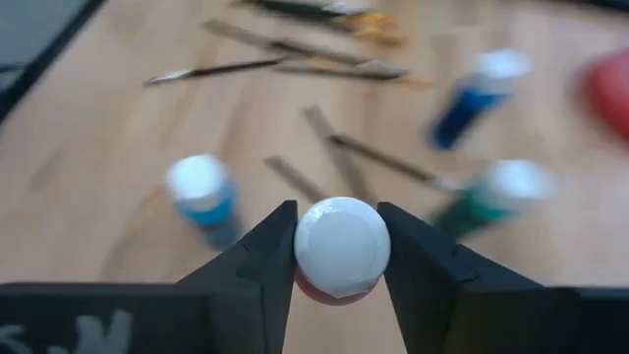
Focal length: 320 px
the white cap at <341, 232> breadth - 3 centimetres
